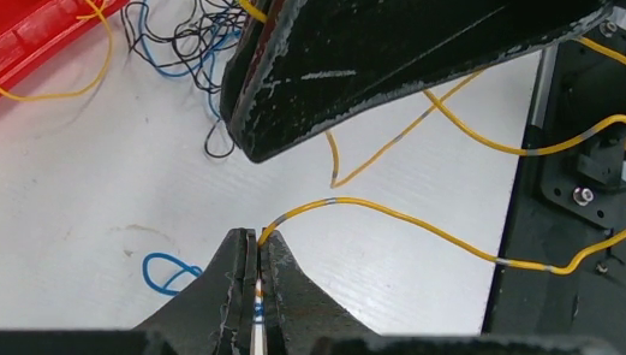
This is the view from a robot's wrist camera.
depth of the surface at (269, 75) 10.8 centimetres.
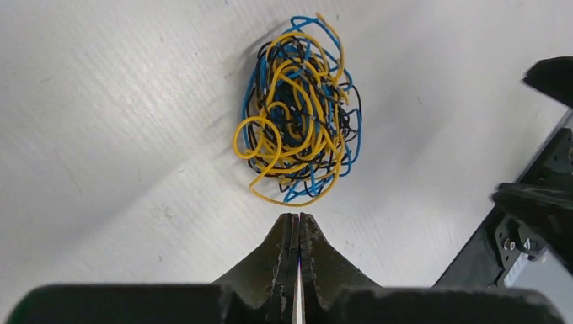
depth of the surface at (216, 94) 20.6 centimetres.
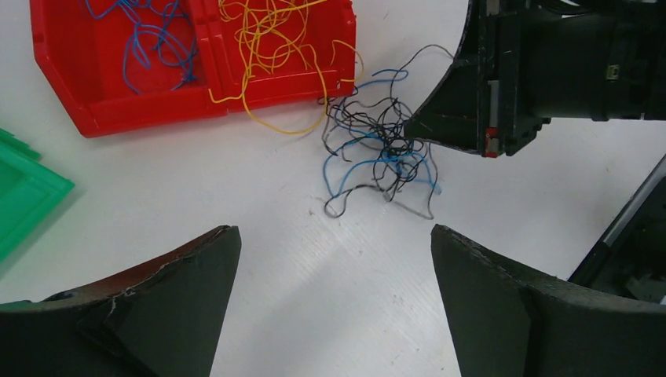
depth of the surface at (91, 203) 30.2 centimetres.
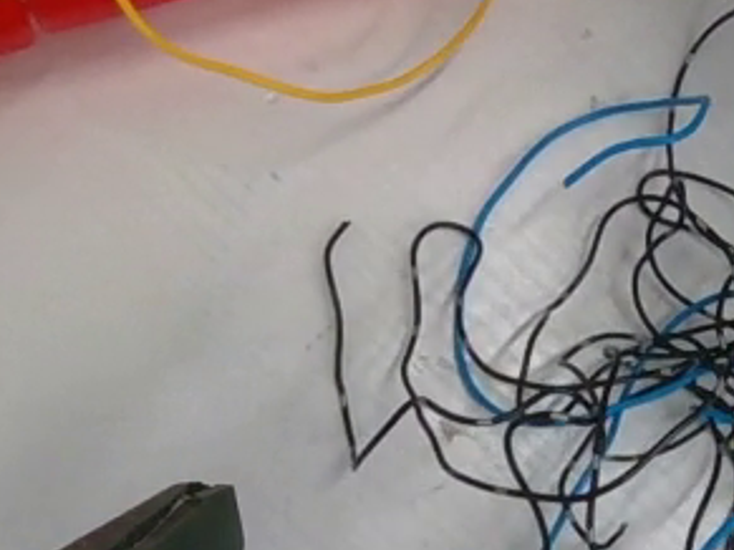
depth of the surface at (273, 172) 25.9 centimetres.
